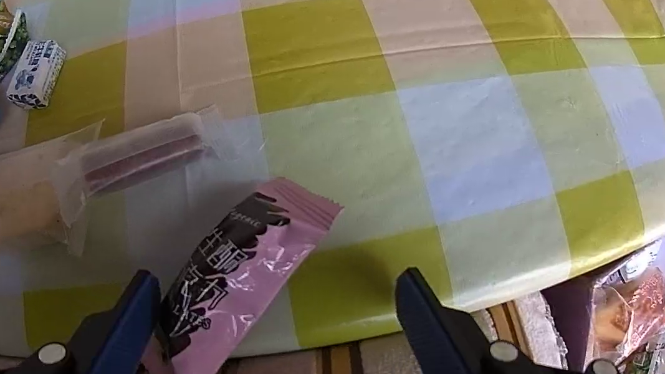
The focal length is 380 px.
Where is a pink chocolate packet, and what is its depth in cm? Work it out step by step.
Location: (240, 267)
Edge pixels: (193, 252), (266, 308)
Span in pixels = sqrt((266 - 193)**2 + (308 - 252)**2) = 92 px
Actual span ~ 2.7 cm
Distance = focal length * actual span / span in pixels = 380 * 2.7 / 92 = 11.2 cm
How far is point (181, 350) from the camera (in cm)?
9.6
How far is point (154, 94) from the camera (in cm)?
15.6
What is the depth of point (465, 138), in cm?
13.9
